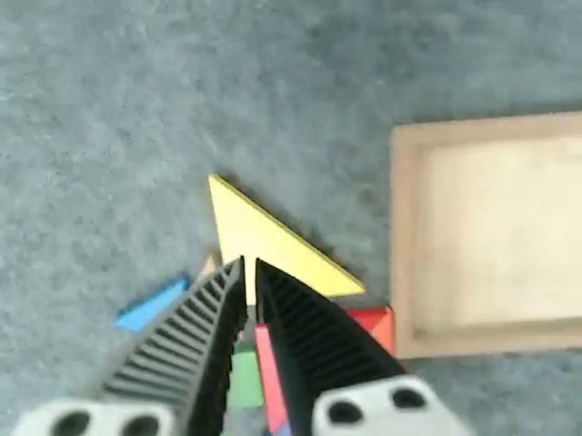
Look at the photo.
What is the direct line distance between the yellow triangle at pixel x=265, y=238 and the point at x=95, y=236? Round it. Approx. 0.09 metres.
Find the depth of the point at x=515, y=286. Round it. Approx. 0.22 metres.
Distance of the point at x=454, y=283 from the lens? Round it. Approx. 0.22 metres.
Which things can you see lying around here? Colourful flat blocks and a wooden tray
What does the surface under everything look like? It is grey with a mottled, slightly speckled look.
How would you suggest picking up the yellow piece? Grip it gently by opposite edges
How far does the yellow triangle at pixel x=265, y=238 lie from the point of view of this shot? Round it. Approx. 0.21 metres.
